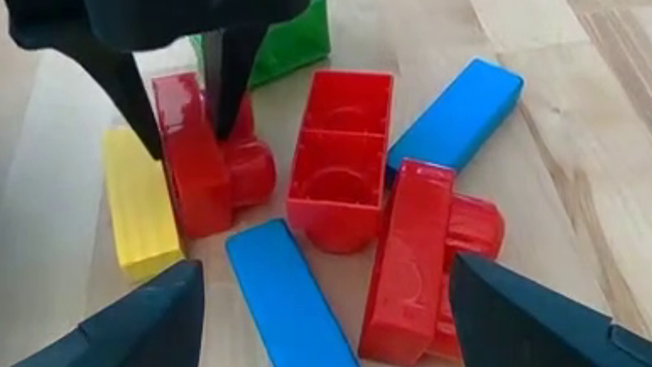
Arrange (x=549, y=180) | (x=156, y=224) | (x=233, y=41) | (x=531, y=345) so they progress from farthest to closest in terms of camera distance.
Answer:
(x=549, y=180) > (x=156, y=224) > (x=233, y=41) > (x=531, y=345)

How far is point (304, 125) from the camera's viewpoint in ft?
0.647

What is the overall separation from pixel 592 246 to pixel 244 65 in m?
0.142

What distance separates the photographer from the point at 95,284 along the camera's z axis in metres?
0.203

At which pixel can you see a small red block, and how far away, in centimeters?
(205, 166), 20.0 centimeters

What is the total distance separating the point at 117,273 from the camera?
0.206 m

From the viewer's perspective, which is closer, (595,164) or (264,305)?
(264,305)

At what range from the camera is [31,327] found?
7.58 inches

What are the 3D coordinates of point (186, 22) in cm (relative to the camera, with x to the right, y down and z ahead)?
(-2.6, -2.9, 9.9)

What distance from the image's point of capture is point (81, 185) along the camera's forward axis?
0.232 meters

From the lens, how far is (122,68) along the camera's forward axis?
0.169m

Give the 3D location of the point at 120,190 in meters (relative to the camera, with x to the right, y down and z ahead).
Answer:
(-0.083, 0.003, 0.213)

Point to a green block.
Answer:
[293,39]

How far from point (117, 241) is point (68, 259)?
0.029 m

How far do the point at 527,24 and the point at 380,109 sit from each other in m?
0.123

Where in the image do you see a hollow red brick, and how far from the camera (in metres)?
(338, 158), 0.196 metres

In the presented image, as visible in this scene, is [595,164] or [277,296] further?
[595,164]

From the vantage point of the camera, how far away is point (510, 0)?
0.982ft

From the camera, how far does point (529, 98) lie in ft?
0.841

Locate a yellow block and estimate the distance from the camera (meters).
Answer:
(137, 205), 0.209 meters

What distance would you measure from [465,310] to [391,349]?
7.8 centimetres
